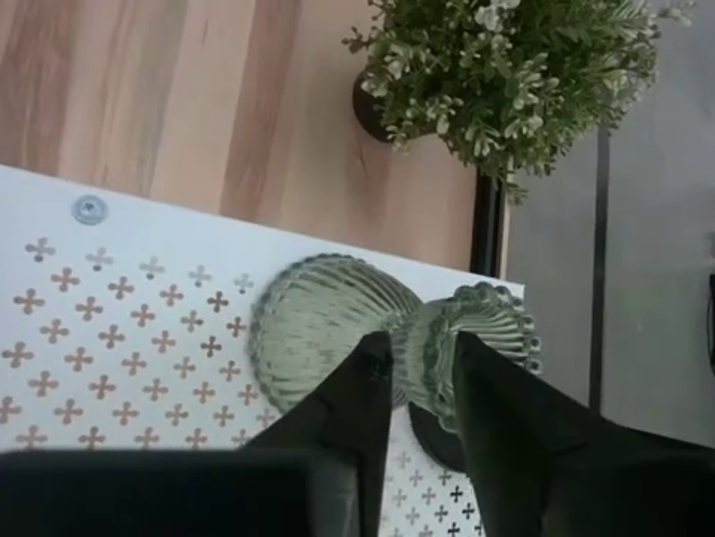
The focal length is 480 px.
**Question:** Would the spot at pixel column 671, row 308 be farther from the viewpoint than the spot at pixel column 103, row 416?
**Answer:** yes

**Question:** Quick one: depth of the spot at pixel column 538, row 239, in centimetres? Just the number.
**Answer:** 171

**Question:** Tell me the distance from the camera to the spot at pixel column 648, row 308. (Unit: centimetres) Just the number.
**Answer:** 201

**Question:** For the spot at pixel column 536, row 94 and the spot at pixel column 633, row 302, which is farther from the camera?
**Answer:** spot at pixel column 633, row 302

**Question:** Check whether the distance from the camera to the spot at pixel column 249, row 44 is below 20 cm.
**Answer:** no

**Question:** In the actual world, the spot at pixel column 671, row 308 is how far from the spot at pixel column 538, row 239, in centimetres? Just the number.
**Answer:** 88

